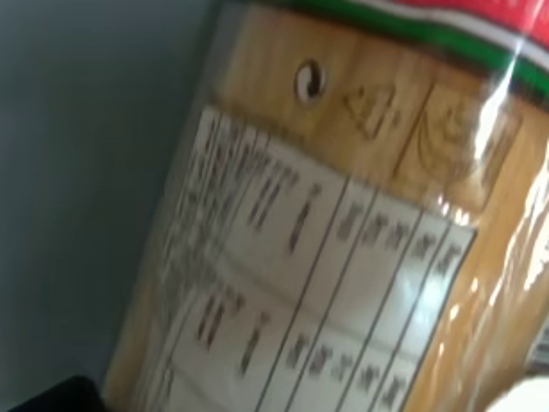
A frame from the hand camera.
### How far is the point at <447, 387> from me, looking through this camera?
Approximately 6.0 centimetres.

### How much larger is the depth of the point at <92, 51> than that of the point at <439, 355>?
Approximately 4.2 centimetres.

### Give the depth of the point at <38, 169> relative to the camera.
Approximately 10.6 centimetres.

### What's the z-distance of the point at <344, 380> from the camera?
Approximately 6.1 centimetres.

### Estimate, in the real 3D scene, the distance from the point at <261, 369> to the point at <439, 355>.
Approximately 1.9 centimetres.

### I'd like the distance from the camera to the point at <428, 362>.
Approximately 5.9 centimetres.

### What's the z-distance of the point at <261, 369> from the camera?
Approximately 6.5 centimetres.

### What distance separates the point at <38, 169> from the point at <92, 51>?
Approximately 2.2 centimetres.

